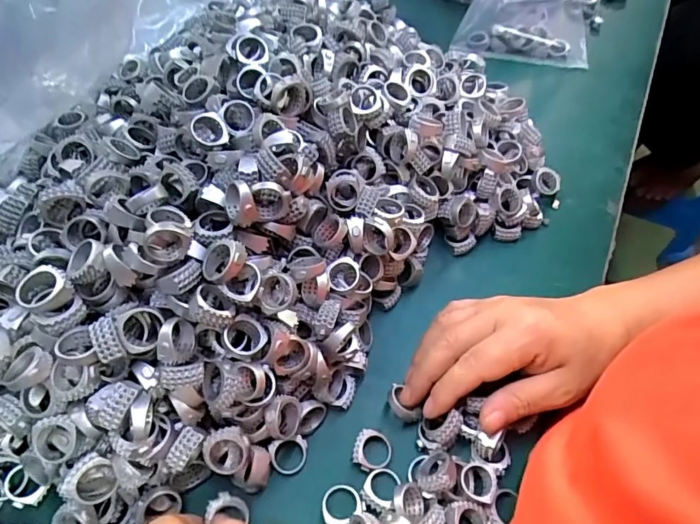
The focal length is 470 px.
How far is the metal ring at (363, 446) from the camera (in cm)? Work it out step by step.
Edge pixels: (368, 428), (368, 472)
True size ≈ 2.7 cm
Size in the image = 472 - 428 = 44 px
Depth = focal length × true size / size in the image = 470 × 2.7 / 44 = 28.8 cm
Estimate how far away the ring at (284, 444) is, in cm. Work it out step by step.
Edge pixels: (288, 438), (288, 475)
True size ≈ 2.3 cm
Size in the image = 475 - 438 = 37 px
Depth = focal length × true size / size in the image = 470 × 2.3 / 37 = 29.2 cm
